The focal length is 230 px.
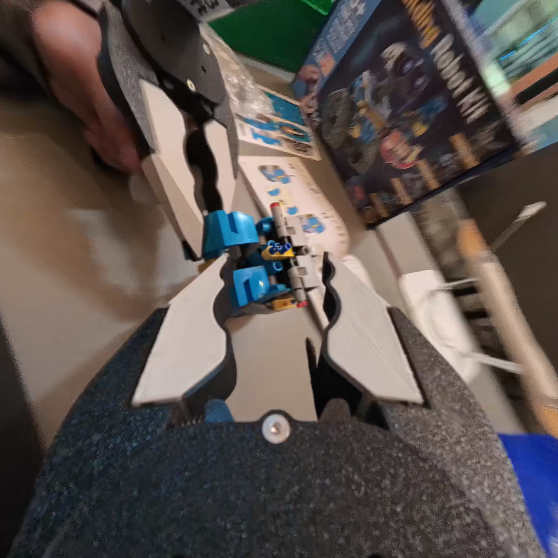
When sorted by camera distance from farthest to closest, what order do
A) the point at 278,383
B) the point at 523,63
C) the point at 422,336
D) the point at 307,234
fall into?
the point at 523,63, the point at 307,234, the point at 278,383, the point at 422,336

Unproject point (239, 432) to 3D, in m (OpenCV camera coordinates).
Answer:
(-0.009, 0.033, 0.051)

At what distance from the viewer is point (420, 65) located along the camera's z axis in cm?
30.4

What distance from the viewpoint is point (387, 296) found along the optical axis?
0.41m

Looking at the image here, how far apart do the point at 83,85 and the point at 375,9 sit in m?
0.39

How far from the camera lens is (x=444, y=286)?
18.41 inches

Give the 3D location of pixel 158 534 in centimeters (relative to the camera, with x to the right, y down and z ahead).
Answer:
(-2.0, 4.2, 3.8)

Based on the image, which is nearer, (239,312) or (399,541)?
(399,541)

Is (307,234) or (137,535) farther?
(307,234)

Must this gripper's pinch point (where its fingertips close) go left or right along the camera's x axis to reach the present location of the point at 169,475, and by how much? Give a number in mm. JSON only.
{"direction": "left", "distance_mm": 20}

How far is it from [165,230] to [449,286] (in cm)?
50.0

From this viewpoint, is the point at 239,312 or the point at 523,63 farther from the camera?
the point at 523,63

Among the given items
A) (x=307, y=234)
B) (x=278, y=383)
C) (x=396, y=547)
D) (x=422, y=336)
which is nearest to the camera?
(x=396, y=547)

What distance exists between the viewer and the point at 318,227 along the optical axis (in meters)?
0.34

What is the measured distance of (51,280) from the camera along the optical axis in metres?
0.18

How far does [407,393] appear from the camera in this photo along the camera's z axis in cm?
6.2

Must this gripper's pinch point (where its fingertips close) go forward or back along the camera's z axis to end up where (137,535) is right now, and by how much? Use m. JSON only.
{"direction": "back", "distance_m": 0.114}

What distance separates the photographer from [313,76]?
0.42 m

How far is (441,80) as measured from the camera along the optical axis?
0.29 m

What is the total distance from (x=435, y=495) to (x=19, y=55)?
1.051 ft

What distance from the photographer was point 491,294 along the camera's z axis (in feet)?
1.09

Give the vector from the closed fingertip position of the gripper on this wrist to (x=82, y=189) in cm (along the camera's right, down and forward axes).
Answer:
(-17.3, -6.3, 5.4)

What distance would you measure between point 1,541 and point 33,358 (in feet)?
0.31

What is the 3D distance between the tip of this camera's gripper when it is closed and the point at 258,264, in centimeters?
2.8

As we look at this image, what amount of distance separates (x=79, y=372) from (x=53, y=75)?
21.5 cm

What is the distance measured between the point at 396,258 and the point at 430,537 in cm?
49.4

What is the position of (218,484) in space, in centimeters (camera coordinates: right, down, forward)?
(-1.1, 3.8, 4.3)
